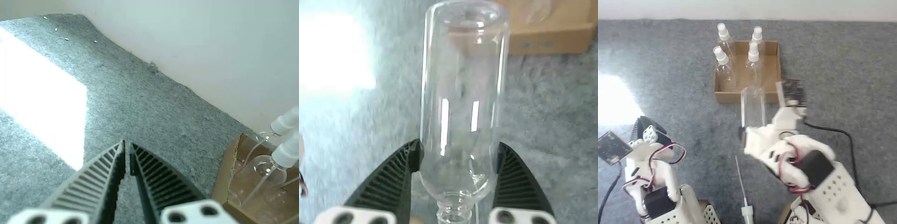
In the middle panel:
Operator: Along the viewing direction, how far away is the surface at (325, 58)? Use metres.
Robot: Depth: 0.450 m.
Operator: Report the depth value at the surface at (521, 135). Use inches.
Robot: Somewhere near 9.5 in.
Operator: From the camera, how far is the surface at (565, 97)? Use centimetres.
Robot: About 23.0 cm from the camera.
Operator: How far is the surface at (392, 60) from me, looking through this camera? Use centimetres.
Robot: Around 35.5 cm.
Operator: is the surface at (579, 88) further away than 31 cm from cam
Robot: No
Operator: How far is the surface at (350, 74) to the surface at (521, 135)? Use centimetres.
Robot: Approximately 33.7 cm.
